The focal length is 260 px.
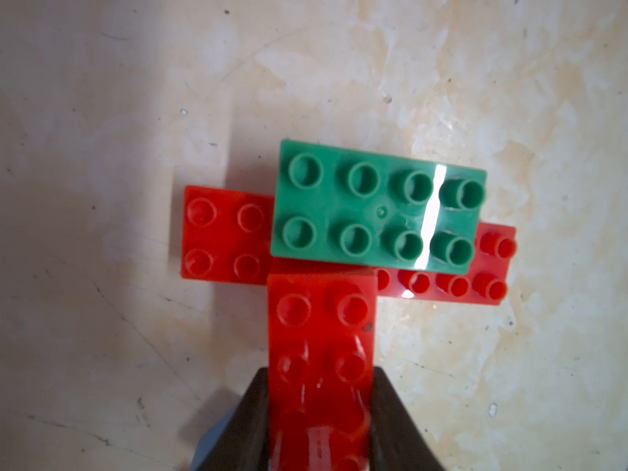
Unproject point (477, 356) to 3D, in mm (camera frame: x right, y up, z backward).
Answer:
(85, -59, -137)

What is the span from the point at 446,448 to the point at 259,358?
0.387 ft

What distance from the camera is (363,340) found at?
7.5 centimetres

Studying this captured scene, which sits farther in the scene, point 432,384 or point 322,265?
point 432,384

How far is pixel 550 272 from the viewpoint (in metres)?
0.130

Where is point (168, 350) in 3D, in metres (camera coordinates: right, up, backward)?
(-0.065, -0.048, -0.120)

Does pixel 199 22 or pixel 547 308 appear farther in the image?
pixel 547 308

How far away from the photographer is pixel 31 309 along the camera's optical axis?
111 mm

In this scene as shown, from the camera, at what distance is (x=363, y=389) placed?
0.249 ft

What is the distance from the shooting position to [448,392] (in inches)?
5.51

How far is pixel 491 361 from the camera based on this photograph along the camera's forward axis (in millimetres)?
138

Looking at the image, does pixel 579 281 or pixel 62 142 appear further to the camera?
pixel 579 281

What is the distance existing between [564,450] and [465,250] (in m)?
0.173

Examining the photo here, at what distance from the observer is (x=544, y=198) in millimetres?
122

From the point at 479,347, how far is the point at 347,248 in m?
0.108

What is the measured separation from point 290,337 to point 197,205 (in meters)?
0.052

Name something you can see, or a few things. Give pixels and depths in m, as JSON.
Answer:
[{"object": "green brick", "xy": [378, 207], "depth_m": 0.079}]

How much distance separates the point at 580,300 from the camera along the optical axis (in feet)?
0.446
